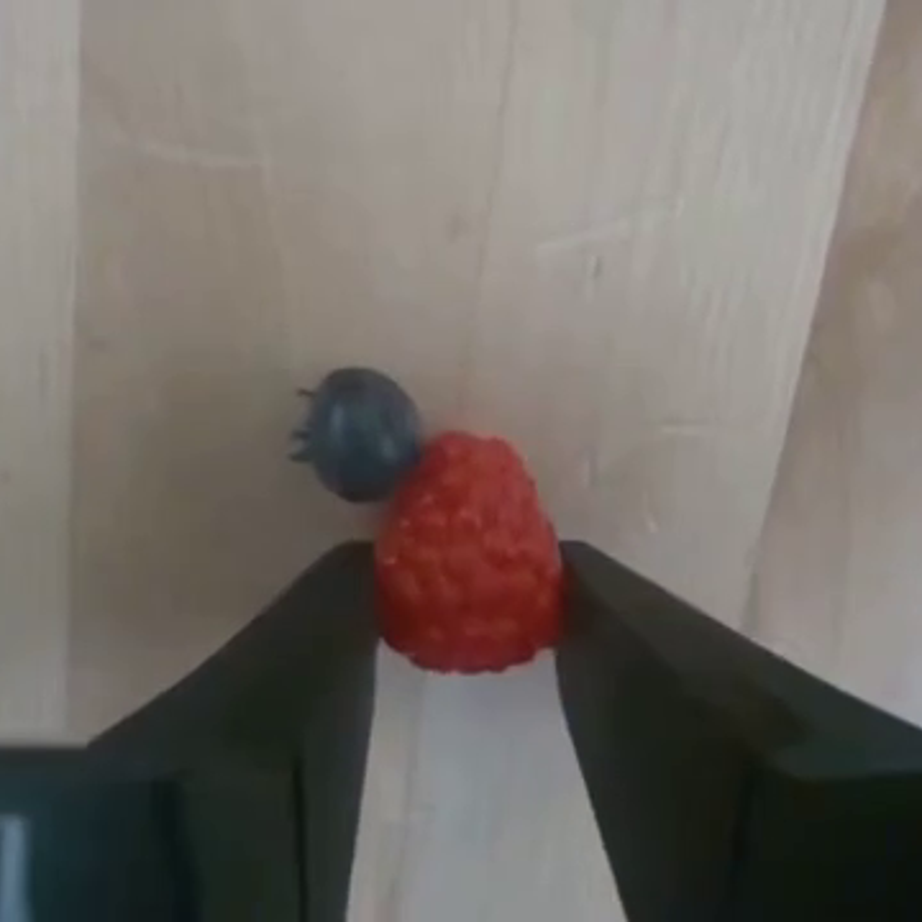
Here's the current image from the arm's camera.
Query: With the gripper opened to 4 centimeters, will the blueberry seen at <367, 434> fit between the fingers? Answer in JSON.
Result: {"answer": true}
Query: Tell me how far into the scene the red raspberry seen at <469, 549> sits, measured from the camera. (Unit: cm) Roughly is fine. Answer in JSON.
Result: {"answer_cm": 9}
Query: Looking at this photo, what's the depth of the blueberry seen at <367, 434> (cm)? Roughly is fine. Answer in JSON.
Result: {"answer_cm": 9}
